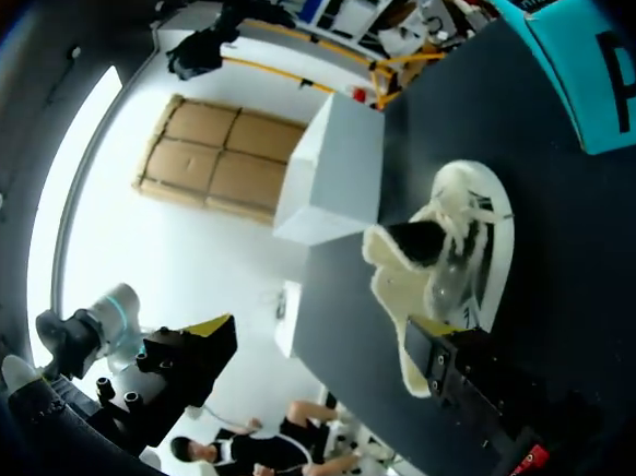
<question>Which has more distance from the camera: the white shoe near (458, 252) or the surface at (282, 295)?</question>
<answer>surface at (282, 295)</answer>
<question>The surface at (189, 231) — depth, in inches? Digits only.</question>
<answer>55.8</answer>
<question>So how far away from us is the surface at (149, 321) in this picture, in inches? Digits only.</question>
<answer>48.4</answer>
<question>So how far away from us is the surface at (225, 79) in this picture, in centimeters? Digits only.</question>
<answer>159.4</answer>
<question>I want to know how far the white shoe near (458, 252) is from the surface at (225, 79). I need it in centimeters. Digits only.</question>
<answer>223.4</answer>
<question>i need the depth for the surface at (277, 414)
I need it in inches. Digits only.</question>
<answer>57.6</answer>
